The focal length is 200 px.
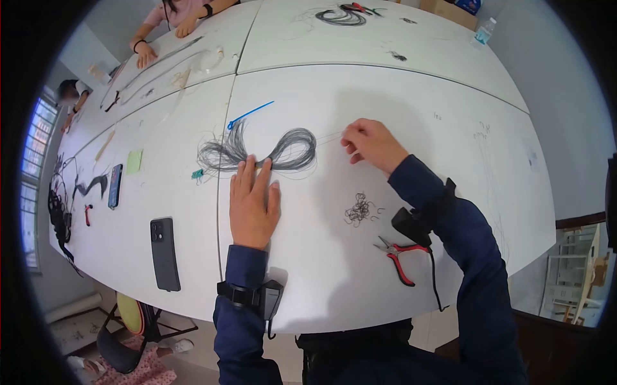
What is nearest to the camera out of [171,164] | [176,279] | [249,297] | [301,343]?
[249,297]

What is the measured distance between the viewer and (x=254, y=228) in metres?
0.298

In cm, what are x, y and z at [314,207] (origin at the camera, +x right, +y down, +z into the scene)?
(-1.2, 0.9, 35.0)

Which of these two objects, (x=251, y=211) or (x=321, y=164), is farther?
(x=321, y=164)

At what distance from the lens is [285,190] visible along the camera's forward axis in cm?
35.5

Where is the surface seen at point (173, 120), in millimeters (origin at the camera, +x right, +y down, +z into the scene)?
(-385, -214, 371)

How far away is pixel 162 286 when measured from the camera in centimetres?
30.9

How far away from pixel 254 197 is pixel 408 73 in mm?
498

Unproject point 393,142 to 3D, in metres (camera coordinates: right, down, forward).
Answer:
(0.105, -0.088, 0.265)

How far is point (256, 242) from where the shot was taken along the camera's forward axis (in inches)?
11.63

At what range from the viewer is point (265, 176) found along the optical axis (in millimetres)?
336

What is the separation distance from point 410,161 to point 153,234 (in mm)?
535

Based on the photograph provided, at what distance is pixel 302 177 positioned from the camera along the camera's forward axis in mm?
356

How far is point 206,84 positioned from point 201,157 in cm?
22.8

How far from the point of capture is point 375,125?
0.942 feet

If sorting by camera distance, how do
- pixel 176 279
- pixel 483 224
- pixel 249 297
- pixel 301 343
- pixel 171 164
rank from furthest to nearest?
pixel 301 343 > pixel 171 164 > pixel 176 279 > pixel 249 297 > pixel 483 224

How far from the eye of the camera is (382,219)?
1.145 feet

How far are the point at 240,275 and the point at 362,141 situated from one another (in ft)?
0.903

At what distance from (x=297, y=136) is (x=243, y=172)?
12.6 centimetres

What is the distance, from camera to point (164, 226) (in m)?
0.329

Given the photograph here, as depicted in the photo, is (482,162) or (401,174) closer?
(401,174)

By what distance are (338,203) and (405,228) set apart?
5.09 inches
